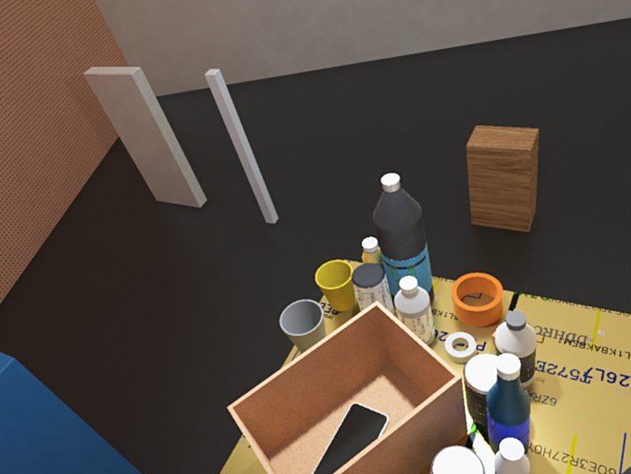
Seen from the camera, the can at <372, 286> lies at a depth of 101 cm.
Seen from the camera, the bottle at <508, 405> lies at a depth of 74 cm.
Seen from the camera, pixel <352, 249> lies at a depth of 255 cm.
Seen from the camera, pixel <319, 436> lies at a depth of 94 cm.
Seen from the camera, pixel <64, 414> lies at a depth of 150 cm.
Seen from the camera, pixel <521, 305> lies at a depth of 104 cm.
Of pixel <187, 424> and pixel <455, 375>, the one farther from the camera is pixel <187, 424>.
